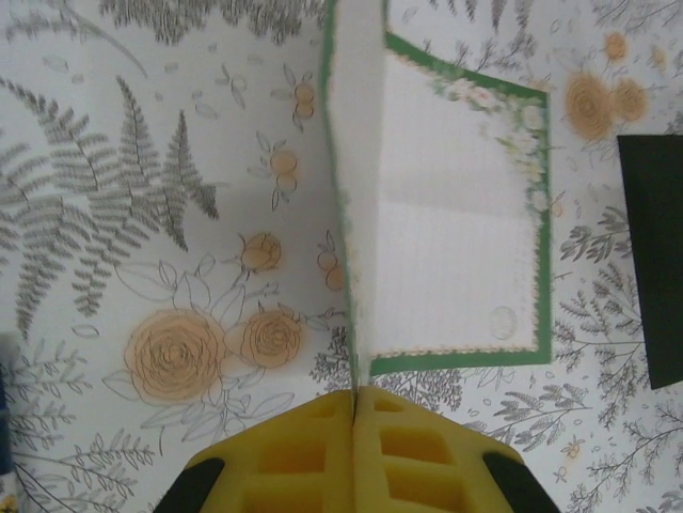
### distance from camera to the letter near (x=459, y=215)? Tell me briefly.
The range from the camera to the letter near (x=459, y=215) is 23.3 cm.

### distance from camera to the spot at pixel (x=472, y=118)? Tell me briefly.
The range from the camera to the spot at pixel (x=472, y=118) is 24.1 cm.

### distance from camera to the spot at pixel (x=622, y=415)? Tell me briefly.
The range from the camera to the spot at pixel (x=622, y=415) is 26.7 cm.

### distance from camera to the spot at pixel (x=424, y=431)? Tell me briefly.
The range from the camera to the spot at pixel (x=424, y=431) is 7.1 cm.

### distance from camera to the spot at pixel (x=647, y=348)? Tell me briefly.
The range from the camera to the spot at pixel (x=647, y=348) is 27.8 cm.

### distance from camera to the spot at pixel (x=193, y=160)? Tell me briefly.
The range from the camera to the spot at pixel (x=193, y=160) is 18.5 cm.

